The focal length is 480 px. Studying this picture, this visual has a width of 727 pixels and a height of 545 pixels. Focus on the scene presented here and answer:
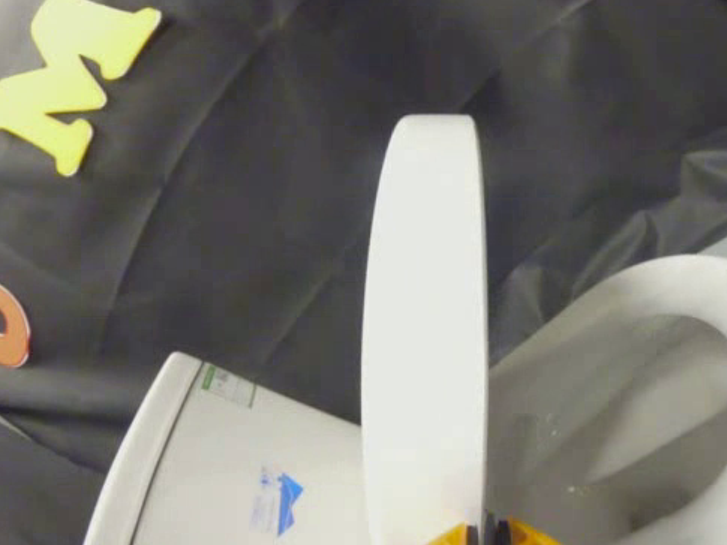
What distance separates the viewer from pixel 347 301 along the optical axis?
108.0 cm

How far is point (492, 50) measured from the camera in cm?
84.1

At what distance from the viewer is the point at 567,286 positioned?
3.583 ft

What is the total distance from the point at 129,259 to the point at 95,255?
0.090 m

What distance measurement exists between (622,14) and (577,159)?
387mm

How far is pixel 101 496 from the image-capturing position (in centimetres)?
36.5

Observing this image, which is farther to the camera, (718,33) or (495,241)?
(495,241)

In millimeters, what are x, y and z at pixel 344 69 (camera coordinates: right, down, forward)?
(-59, -444, 847)

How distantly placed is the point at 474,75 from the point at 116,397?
3.877 feet

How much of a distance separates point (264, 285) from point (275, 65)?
0.522m

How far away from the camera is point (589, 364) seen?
0.442 metres

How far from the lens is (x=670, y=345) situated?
1.281 ft

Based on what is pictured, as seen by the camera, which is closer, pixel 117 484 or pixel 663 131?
pixel 117 484

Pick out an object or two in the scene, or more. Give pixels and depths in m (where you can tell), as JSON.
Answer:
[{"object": "toilet lid", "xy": [424, 330]}, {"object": "cistern", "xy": [225, 509], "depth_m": 0.417}]

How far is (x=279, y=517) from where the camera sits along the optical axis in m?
0.440

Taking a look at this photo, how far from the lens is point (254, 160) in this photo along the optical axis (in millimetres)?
912

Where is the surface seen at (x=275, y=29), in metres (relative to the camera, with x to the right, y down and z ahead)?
(-0.196, -0.527, 0.790)

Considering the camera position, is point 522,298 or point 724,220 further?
point 522,298
